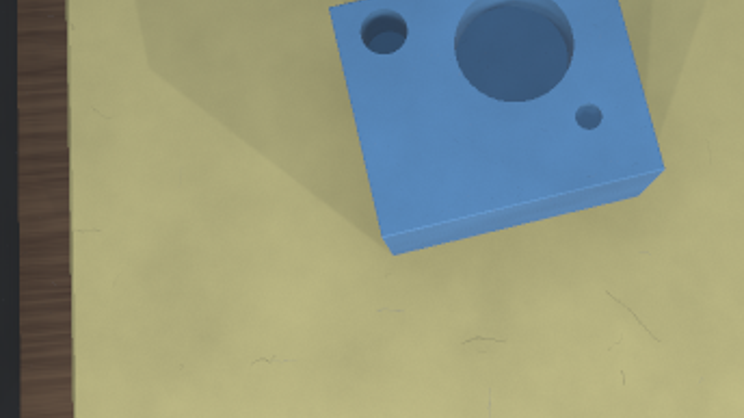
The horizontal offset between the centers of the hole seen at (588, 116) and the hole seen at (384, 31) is 9.2 cm.
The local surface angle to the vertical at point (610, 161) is 90 deg.
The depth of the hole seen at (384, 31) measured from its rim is 3.5 cm.
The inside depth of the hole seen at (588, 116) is 0.5 cm.
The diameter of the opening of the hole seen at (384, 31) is 2.0 cm.
